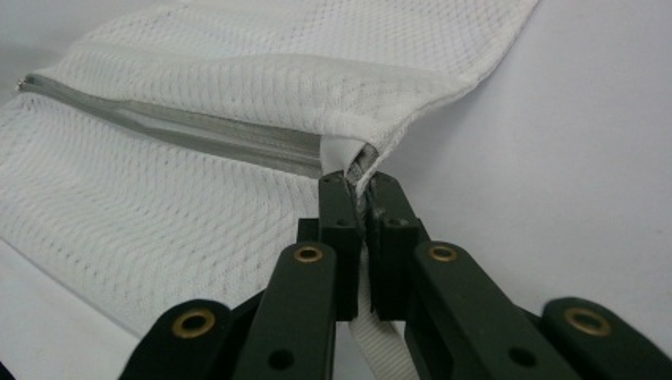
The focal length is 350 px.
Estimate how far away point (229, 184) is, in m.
0.151
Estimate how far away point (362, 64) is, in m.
0.148
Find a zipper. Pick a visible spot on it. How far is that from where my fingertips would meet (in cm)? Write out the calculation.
Where the fingertips would meet: at (362, 209), depth ~ 11.2 cm
Zipper: at (276, 148), depth ~ 14.7 cm
Forward = object depth - fingertip depth = 14.7 - 11.2 = 3.5 cm
Right of the fingertips ~ -3.4 cm
Down from the fingertips ~ -2.4 cm
Total distance = sqrt(forward**2 + right**2 + down**2) = sqrt(3.5**2 + (-3.4)**2 + (-2.4)**2) = 5.4 cm
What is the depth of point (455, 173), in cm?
15.6
